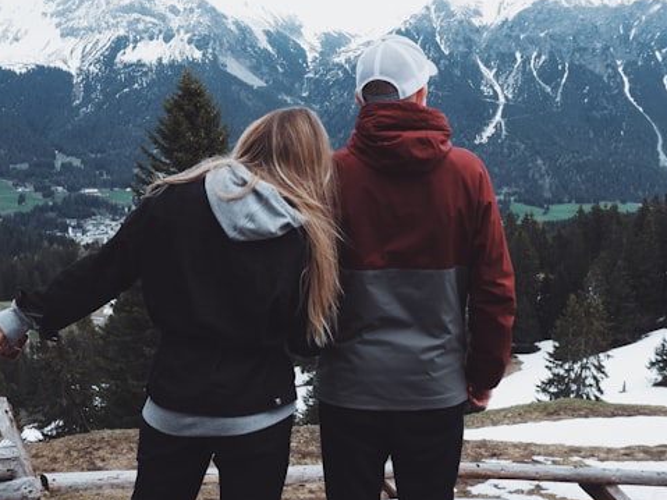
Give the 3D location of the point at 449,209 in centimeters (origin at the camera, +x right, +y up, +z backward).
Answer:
(51, 18, -319)

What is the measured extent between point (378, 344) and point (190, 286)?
2.90 ft

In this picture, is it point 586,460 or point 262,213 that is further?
point 586,460

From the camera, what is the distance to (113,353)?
101ft

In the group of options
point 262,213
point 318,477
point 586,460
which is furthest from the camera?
point 586,460

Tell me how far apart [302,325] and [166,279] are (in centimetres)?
63

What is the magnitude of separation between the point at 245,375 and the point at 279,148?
39.8 inches

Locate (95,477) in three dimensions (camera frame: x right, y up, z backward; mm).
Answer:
(-2342, -2235, -6912)

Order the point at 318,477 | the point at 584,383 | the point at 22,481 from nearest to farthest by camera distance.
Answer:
the point at 22,481, the point at 318,477, the point at 584,383

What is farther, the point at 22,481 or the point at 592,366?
the point at 592,366

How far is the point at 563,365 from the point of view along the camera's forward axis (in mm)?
52509

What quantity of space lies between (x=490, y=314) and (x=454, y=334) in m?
0.21

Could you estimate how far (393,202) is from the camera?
3194 mm

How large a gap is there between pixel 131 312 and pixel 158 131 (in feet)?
22.2

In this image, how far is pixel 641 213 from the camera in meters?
79.4

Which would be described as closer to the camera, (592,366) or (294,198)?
(294,198)

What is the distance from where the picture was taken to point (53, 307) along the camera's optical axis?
121 inches

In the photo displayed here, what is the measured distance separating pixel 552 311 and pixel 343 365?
7493 centimetres

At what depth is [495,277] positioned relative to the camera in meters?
3.27

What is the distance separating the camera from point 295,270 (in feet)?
9.94

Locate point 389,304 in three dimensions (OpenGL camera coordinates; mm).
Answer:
(251, -248, -3234)

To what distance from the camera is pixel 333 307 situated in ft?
10.4

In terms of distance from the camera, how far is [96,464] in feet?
53.0
